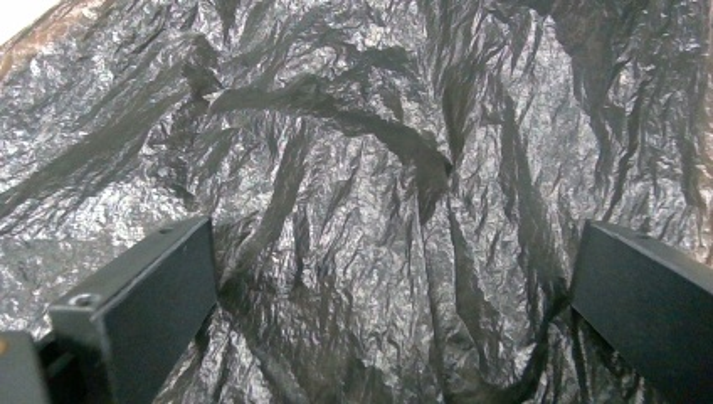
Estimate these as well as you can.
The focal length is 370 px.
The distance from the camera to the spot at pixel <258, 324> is nine centimetres.
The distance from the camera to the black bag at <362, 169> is eleven centimetres.
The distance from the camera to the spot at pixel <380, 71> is thirteen centimetres.
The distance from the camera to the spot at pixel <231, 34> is fourteen centimetres.
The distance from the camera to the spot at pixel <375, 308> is nine centimetres.
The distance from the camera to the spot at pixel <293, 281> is ten centimetres.
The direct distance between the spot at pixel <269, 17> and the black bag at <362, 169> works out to eight centimetres.
